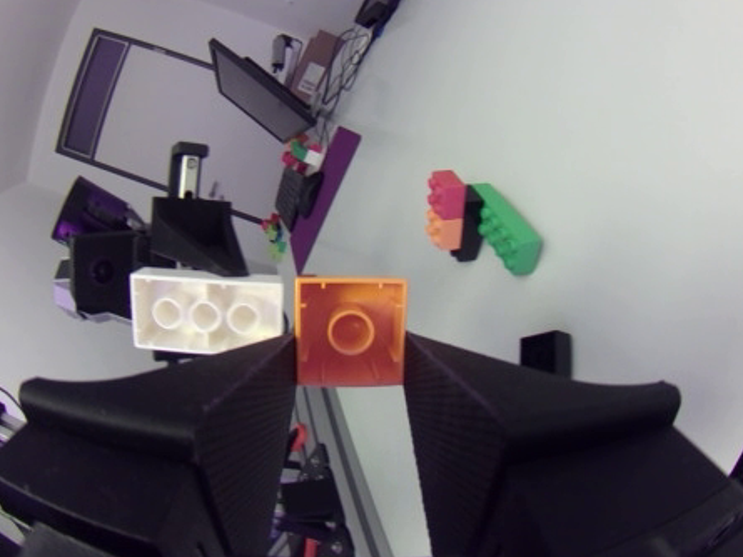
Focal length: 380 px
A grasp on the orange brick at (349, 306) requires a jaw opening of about 3.0 centimetres.
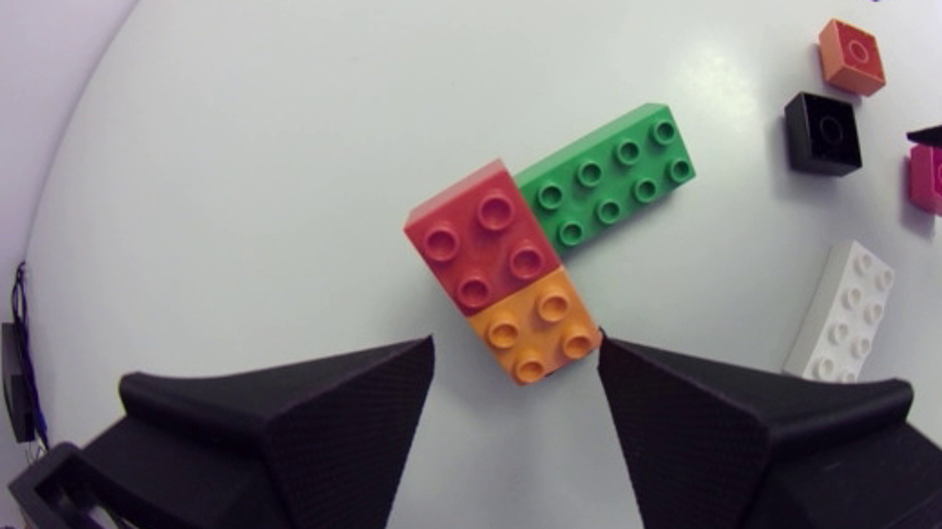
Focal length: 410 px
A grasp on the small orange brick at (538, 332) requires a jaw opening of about 2.9 centimetres.
